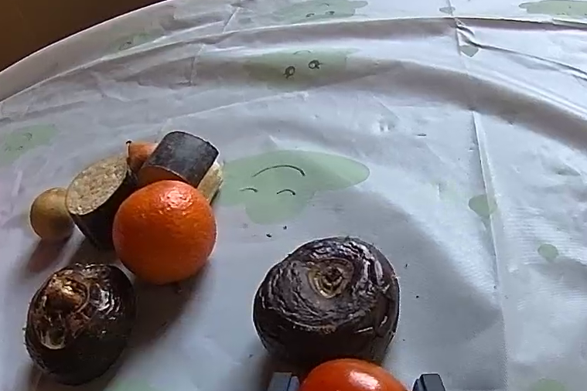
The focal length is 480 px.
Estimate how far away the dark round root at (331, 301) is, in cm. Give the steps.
Physical size ≈ 4.2 cm
Edges: (252, 309), (399, 295)
Apparent size = √((399 - 252)² + (309 - 295)²) = 148 px
Distance = focal length × physical size / apparent size = 480 × 4.2 / 148 = 13.6 cm
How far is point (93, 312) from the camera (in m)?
0.143
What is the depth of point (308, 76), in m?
0.252
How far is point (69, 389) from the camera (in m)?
0.148
